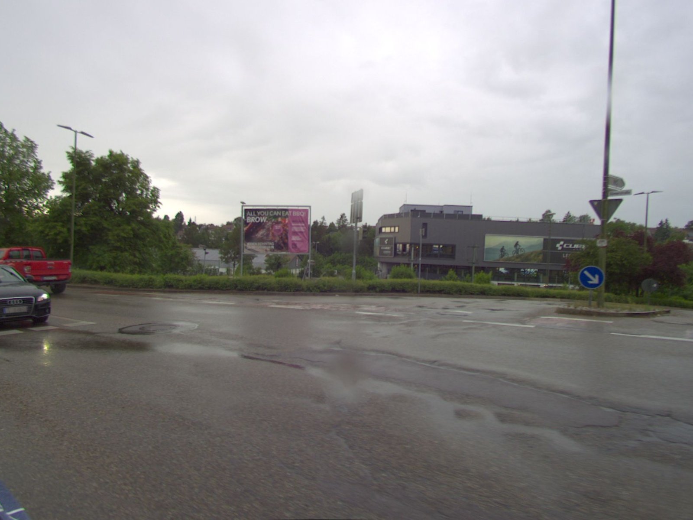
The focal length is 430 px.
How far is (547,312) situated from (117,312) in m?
12.2

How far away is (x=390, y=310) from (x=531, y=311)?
411 cm

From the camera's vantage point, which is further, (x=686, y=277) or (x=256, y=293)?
(x=686, y=277)

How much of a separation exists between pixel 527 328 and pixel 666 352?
268cm

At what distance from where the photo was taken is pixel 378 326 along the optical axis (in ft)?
31.1

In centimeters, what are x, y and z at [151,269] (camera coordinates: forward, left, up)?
(2699, 1246, -60)

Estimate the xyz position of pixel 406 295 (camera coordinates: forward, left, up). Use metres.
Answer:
(20.09, -2.73, -1.59)

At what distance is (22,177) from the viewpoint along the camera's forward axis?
28.9 metres

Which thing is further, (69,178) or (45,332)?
(69,178)

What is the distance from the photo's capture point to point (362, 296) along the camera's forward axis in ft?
60.9

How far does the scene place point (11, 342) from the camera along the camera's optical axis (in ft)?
25.1

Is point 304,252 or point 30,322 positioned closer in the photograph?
point 30,322

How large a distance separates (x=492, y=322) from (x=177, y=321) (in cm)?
743

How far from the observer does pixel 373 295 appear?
18.9 m

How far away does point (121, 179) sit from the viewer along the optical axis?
24883mm

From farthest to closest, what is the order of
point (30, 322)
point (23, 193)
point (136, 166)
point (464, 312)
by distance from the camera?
1. point (23, 193)
2. point (136, 166)
3. point (464, 312)
4. point (30, 322)

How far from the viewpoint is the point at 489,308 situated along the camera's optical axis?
1384 cm

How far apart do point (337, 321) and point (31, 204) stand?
2699 centimetres

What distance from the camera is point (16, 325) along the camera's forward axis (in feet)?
30.0

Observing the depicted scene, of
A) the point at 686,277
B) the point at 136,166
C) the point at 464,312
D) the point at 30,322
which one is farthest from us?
the point at 686,277

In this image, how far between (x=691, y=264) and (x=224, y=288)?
33.2 meters

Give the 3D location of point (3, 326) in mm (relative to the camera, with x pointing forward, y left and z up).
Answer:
(9172, 7598, -1435)

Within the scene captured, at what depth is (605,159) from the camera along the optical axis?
1262cm
